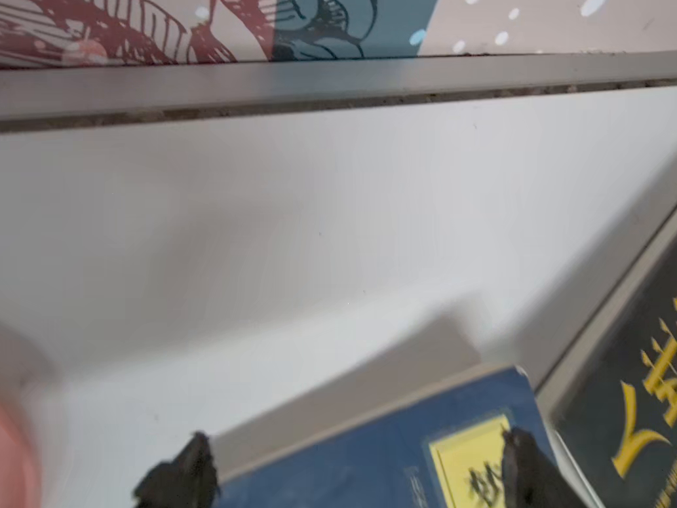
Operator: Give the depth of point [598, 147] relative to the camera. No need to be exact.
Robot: 25 cm
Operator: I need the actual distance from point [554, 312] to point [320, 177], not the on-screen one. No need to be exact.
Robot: 13 cm
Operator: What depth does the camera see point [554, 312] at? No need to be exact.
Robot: 21 cm
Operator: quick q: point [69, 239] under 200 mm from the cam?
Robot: yes
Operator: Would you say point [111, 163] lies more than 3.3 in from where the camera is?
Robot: yes
